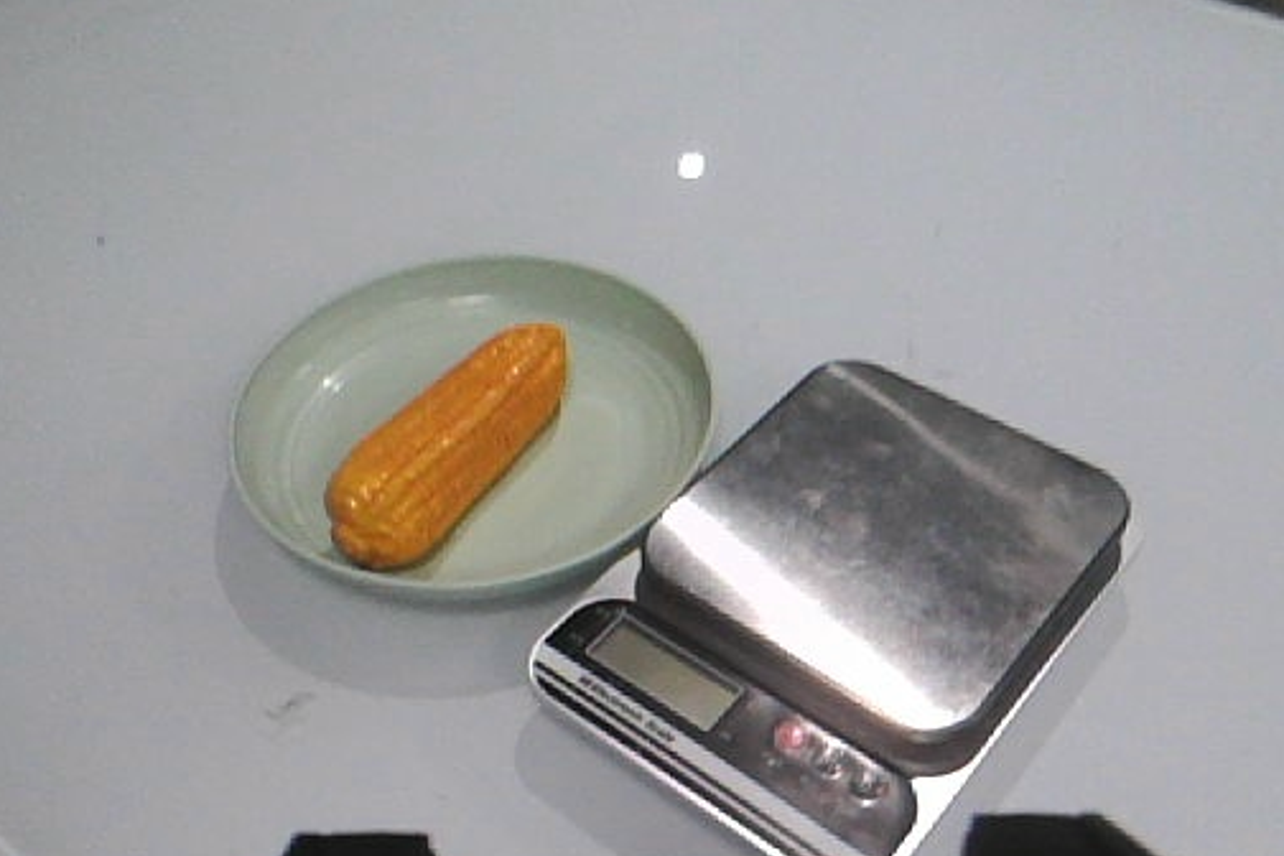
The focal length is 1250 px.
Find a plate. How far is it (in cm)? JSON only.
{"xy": [630, 436], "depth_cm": 52.8}
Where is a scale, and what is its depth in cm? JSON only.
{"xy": [826, 627], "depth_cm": 41.9}
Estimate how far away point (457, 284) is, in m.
0.58
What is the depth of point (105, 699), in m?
0.45
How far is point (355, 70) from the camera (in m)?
0.75
